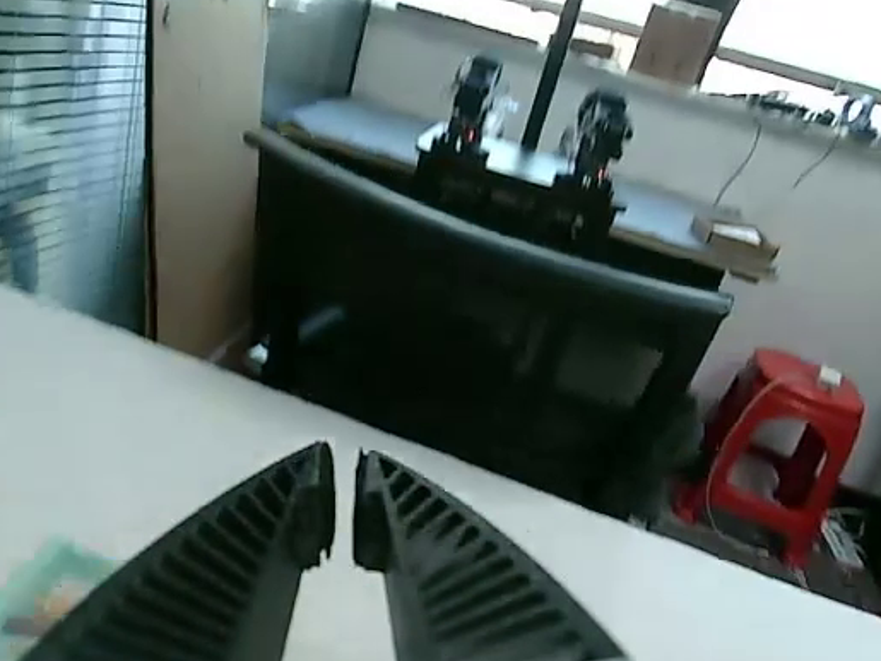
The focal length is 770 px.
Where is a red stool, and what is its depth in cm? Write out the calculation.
Location: (779, 387)
Endpoints: (746, 518), (809, 363)
Apparent size = √((809 − 746)² + (518 − 363)²) = 167 px
Real size ≈ 43.0 cm
Distance = focal length × real size ÷ apparent size = 770 × 43.0 ÷ 167 = 198.3 cm
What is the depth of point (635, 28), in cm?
187.5
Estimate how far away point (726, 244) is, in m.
1.64
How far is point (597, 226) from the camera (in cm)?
133.9
